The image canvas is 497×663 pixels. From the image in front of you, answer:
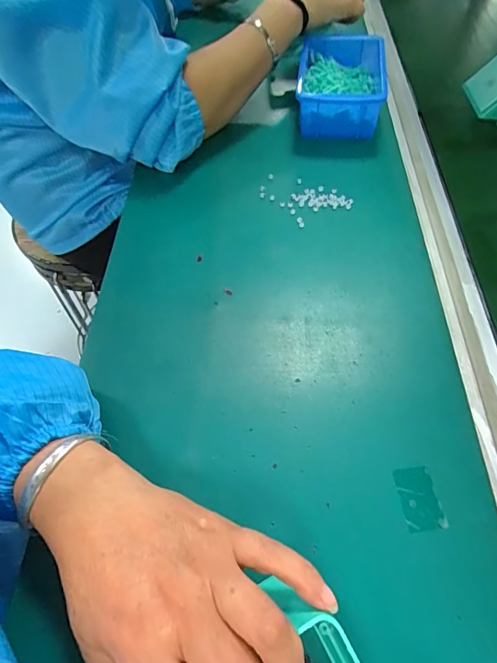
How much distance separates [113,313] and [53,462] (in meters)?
0.170

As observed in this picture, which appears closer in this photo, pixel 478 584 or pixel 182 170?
pixel 478 584

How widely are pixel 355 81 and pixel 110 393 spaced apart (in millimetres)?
471

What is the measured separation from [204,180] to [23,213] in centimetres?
35.1

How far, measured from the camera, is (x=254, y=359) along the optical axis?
342mm

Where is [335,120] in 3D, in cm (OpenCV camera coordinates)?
(9.9, -24.1, 48.7)

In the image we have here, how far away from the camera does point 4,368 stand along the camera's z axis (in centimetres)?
28.7

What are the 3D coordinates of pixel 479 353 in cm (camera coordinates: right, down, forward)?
(18.3, 1.8, 33.6)

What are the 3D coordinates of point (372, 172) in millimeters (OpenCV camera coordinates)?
(136, -175, 468)

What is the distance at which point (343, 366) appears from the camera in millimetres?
334

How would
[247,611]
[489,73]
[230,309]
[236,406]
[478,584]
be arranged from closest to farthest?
[247,611], [478,584], [236,406], [230,309], [489,73]

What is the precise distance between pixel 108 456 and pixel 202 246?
0.233 meters

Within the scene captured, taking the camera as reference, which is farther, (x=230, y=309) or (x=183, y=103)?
(x=183, y=103)

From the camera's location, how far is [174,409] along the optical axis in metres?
0.327

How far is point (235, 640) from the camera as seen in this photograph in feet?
0.600

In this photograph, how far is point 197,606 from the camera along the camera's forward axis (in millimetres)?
187

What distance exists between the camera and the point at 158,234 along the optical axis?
430 mm

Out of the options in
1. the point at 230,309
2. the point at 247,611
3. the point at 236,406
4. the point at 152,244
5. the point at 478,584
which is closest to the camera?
the point at 247,611

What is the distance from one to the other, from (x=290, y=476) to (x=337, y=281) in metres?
0.181

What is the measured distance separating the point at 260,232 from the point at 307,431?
0.217m

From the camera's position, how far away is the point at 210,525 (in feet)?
0.723

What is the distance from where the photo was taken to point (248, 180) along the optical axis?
0.483 metres
